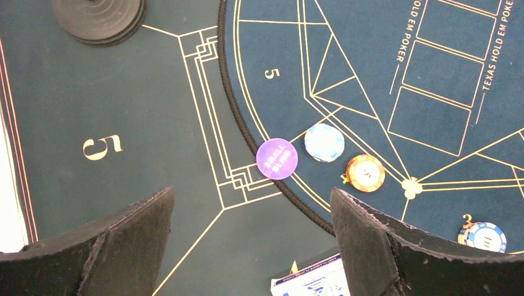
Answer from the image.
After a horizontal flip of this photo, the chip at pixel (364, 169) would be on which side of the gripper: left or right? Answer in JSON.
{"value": "left"}
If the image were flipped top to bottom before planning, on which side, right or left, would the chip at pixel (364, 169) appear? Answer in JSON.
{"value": "right"}
